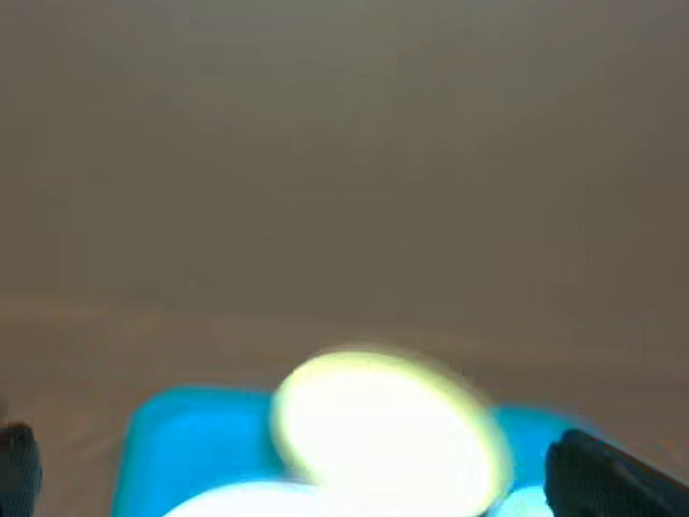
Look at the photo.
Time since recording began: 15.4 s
- At what distance from the camera does the spot seen at (383, 433) appear in cm? Just the number.
= 45.4
- How far apart are the tray seen at (188, 446) and the surface at (607, 367) in real space, point to point in cm? Just the number.
= 57.1
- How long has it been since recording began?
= It has been 15.4 seconds since recording began.
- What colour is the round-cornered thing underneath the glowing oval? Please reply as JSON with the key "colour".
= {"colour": "blue"}
- Of the surface at (12, 389) and the surface at (553, 4), which is a longer way from the camera?
= surface at (553, 4)
- Quick one: depth of the surface at (167, 318) in cm? Just the number.
= 58.1
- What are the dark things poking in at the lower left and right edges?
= gripper fingers
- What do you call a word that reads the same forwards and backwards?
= a palindrome
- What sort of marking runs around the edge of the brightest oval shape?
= a yellowish rim
